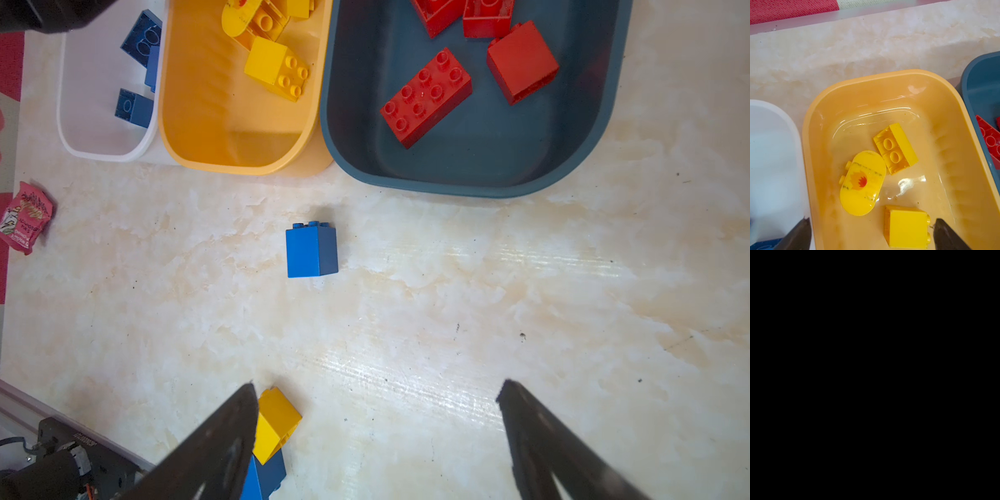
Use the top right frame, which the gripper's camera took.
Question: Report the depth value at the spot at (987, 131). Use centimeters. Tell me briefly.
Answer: About 22.4 centimeters from the camera.

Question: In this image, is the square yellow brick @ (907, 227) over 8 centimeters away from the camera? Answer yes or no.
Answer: yes

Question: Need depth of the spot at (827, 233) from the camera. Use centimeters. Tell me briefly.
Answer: Approximately 14.4 centimeters.

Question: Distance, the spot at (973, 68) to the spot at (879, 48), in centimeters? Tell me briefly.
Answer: 13.7 centimeters or so.

